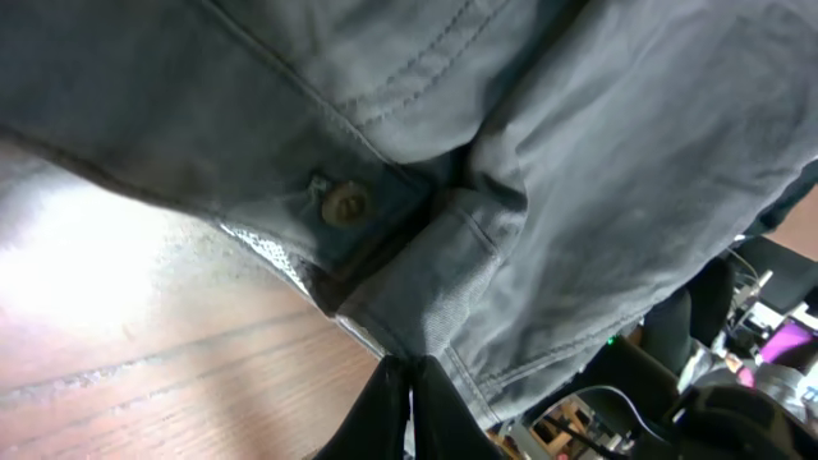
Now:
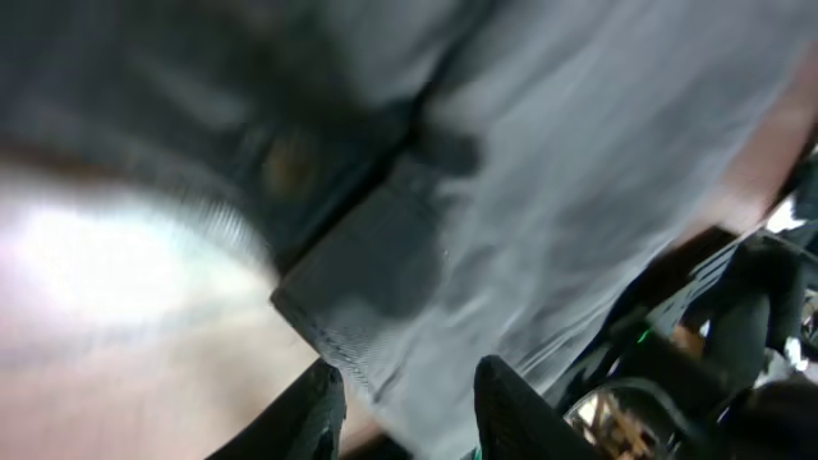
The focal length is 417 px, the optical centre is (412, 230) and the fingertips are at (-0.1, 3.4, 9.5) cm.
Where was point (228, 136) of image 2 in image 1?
[298, 182]
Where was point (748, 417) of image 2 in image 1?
[699, 416]
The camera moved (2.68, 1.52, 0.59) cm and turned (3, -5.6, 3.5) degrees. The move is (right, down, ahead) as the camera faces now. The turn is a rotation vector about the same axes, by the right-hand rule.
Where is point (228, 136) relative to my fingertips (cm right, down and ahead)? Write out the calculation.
In image 1: (298, 182)
Lens distortion: small
Corrected for the turn = (298, 182) rotated by (-3, 5.6, -3.5) degrees = (339, 210)
Parallax in x = 339 - 228 = 111 px
Pixels from centre = 339 - 412 = -73 px
Depth = (focal length * move right - pixels from centre * move ahead) / parallax = (417 * 2.68 - (-73) * 0.59) / 111 = (1117.56 - (-43.07)) / 111 = 1160.63 / 111 = 10.5 cm
Right of the camera = (x - centre x) * depth / focal length = (228 - 412) * 10.5 / 417 = -4.6 cm
Down from the camera = (y - centre y) * depth / focal length = (136 - 230) * 10.5 / 417 = -2.4 cm
From the fingertips = (right, down, depth) - fingertips = (-4.6, -2.4, 10.5) - (-0.1, 3.4, 9.5) = (-4.5, -5.8, 1.0) cm
Between the fingers? no
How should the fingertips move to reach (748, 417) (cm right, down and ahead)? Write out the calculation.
In image 1: (699, 416)
Lens distortion: small
Corrected for the turn = (699, 416) rotated by (-3, 5.6, -3.5) degrees = (785, 438)
Parallax in x = 785 - 748 = 37 px
Pixels from centre = 785 - 412 = 373 px
Depth = (focal length * move right - pixels from centre * move ahead) / parallax = (417 * 2.68 - 373 * 0.59) / 37 = (1117.56 - 220.07) / 37 = 897.49 / 37 = 24.3 cm
Right of the camera ~ 19.9 cm
Down from the camera ~ 11.0 cm
From the fingertips = (right, down, depth) - fingertips = (19.9, 11.0, 24.3) - (-0.1, 3.4, 9.5) = (20.0, 7.6, 14.8) cm
Between the fingers? no
